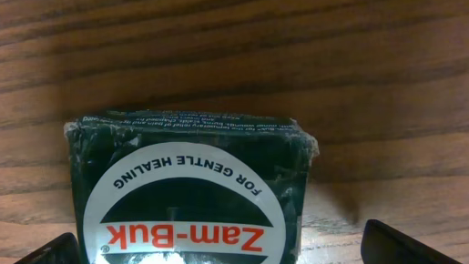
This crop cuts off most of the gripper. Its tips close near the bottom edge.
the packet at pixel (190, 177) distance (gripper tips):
33 millimeters
